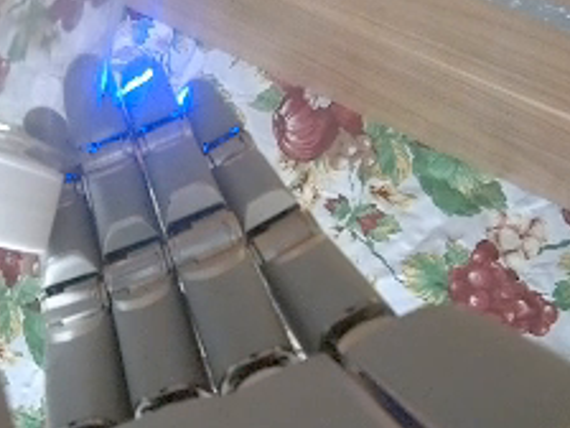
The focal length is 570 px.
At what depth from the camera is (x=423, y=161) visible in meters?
0.578

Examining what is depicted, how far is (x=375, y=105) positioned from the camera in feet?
1.783

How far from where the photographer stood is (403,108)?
51.9 centimetres

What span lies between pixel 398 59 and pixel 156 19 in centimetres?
27.1

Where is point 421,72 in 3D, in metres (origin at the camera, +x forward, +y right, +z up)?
(0.440, 0.088, 0.089)

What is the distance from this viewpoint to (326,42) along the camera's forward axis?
0.463 metres

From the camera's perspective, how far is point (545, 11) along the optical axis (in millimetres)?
318

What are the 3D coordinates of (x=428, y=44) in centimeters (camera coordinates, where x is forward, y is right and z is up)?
(40.0, 8.4, 9.7)

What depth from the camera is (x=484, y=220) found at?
57.2 centimetres

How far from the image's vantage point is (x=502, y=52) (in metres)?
0.371

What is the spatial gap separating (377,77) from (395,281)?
0.579 feet

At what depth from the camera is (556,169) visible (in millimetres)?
499

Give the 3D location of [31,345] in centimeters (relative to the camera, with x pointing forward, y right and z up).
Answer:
(54.8, -26.5, -12.6)

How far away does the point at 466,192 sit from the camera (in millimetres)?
575
